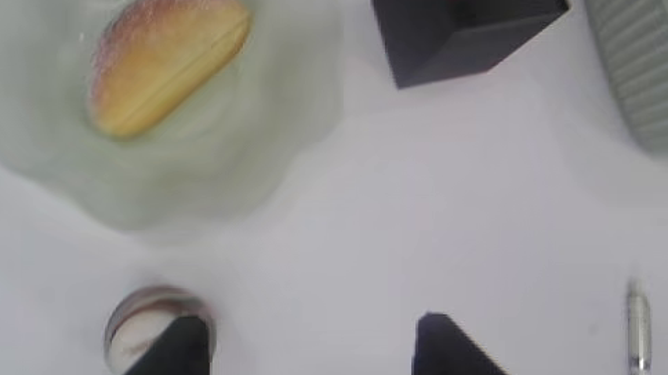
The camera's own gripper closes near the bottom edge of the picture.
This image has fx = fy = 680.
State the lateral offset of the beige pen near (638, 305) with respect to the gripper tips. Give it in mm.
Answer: Right 226 mm.
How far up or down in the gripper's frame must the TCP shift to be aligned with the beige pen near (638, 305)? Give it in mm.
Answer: Down 170 mm.
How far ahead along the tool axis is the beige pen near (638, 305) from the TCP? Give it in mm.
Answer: 305 mm.
